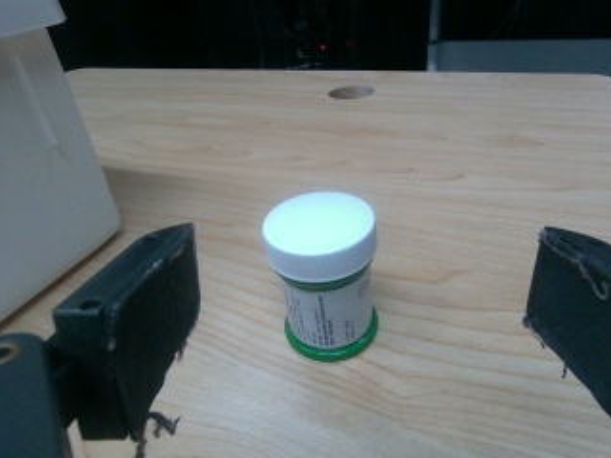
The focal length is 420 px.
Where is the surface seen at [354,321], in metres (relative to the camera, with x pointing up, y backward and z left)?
(-0.035, -0.156, -0.019)

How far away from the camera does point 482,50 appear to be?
1.314 metres

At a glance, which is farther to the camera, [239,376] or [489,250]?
[489,250]

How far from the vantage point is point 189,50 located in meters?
1.893

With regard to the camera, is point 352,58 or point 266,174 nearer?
point 266,174

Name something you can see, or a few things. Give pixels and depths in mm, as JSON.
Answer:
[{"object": "small jar", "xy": [319, 273], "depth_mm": 136}]

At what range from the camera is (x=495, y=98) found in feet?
1.263

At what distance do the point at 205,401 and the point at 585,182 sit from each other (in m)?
0.245

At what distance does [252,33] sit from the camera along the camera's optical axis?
1825 millimetres

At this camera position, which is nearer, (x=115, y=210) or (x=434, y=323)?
(x=434, y=323)

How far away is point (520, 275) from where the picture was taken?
0.187 metres

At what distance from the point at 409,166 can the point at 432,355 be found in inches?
6.36

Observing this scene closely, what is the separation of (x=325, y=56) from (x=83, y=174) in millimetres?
1788

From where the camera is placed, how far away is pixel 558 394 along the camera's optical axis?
138 mm

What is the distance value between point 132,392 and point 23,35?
0.615 ft

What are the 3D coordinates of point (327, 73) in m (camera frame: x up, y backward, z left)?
(0.195, -0.518, -0.028)

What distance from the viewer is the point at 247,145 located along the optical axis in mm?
352

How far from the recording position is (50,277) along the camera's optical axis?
0.714ft
